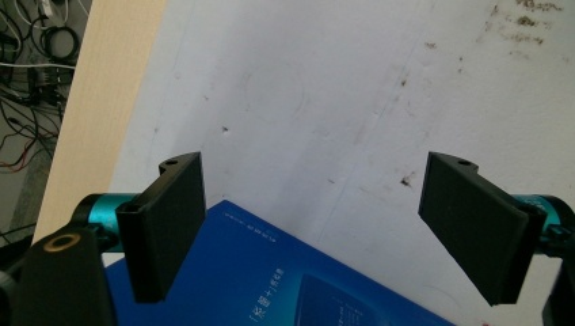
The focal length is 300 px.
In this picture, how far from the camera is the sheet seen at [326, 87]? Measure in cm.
~23.5 cm
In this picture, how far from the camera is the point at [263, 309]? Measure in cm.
~15.9 cm
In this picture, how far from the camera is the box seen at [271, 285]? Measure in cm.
~18.0 cm
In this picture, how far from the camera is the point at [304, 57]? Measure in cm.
~23.6 cm
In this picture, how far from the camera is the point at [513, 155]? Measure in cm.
~21.3 cm
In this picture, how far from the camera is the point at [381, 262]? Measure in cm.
~24.5 cm
